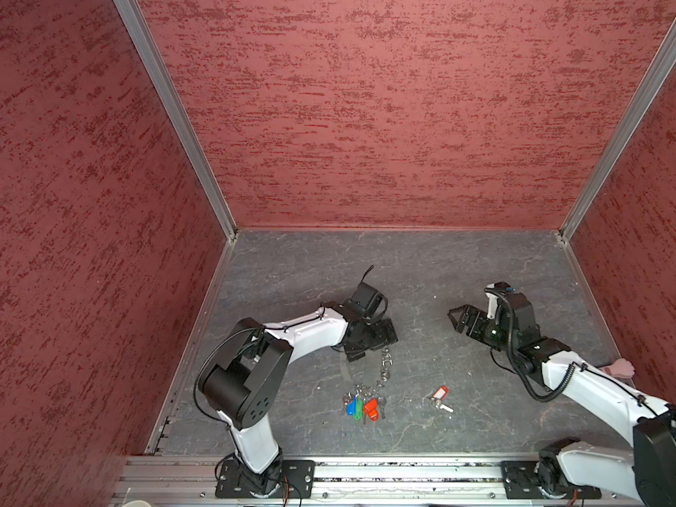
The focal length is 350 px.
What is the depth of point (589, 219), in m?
1.172
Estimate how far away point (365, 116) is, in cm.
94.4
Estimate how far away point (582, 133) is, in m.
0.989
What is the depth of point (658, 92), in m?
0.874
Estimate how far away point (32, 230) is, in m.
0.561
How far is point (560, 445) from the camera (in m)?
0.671
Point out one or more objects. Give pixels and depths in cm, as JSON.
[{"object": "red key tag with key", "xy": [441, 393], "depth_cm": 87.2}]
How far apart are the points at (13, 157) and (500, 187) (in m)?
1.114
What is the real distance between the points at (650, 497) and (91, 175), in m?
1.046
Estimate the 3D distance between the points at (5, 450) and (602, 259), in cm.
139.5
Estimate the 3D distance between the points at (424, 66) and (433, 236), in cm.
54.9
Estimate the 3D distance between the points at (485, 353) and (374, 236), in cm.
53.7
